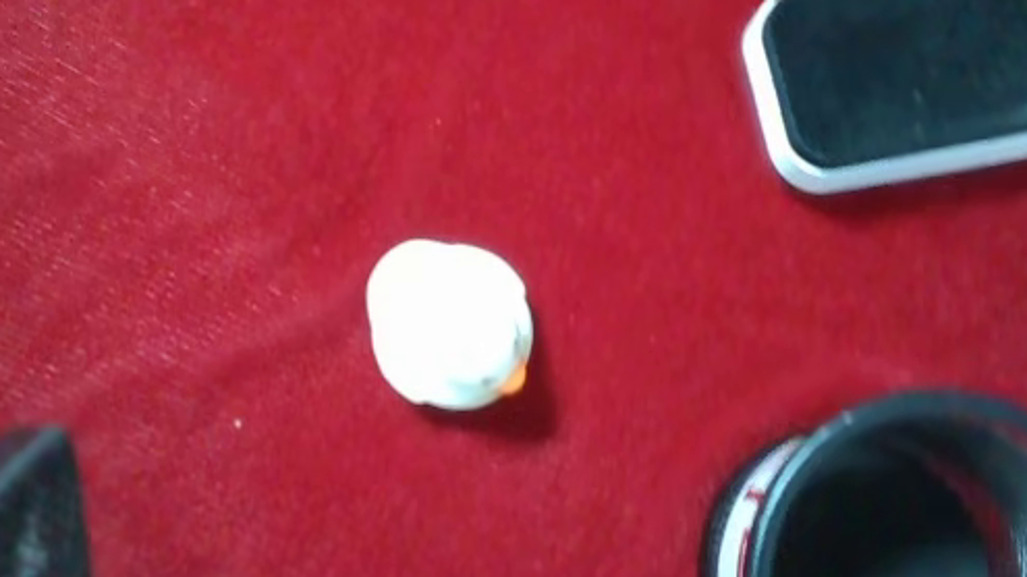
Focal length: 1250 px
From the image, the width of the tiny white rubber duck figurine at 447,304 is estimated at 4.6 cm.
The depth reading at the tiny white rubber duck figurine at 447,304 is 34.5 cm.
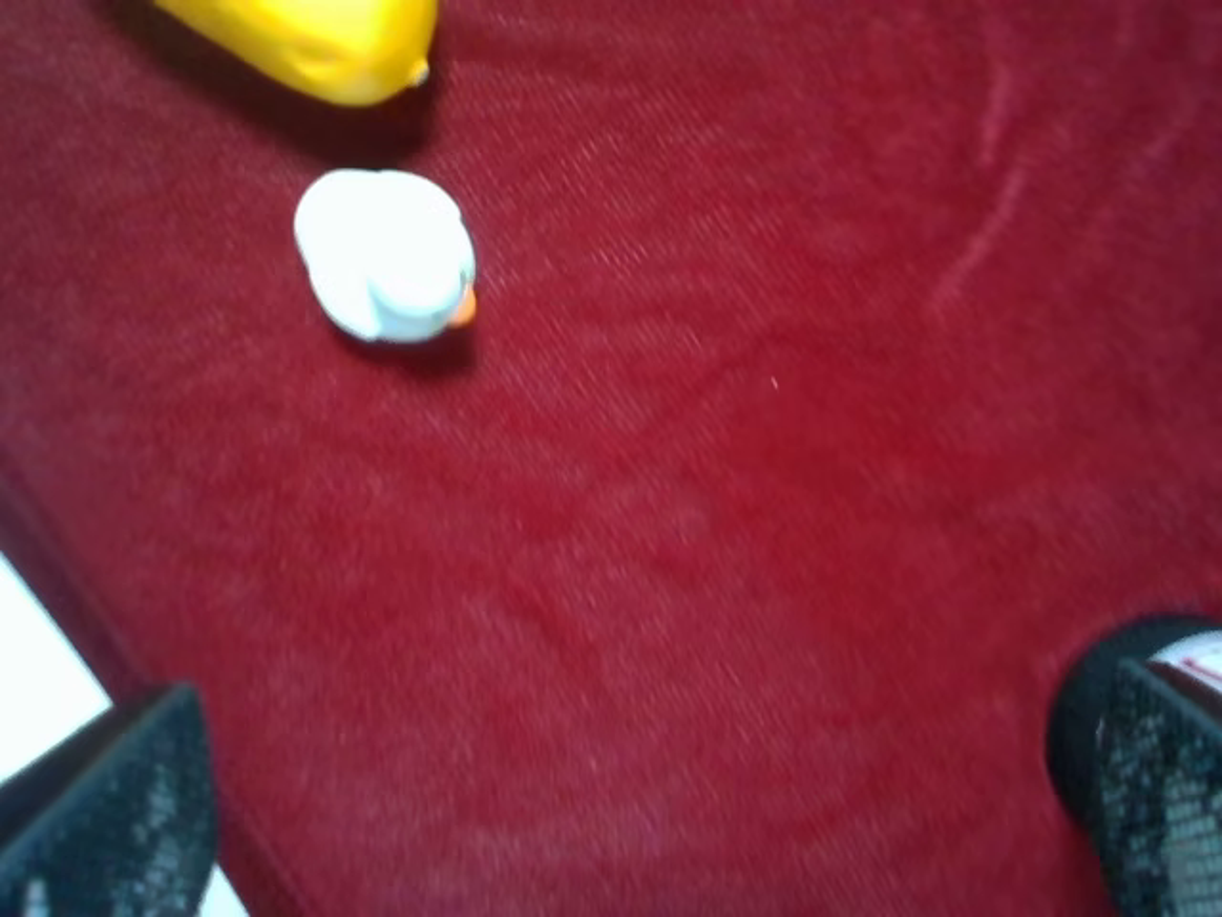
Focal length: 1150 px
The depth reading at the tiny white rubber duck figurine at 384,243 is 30.2 cm.
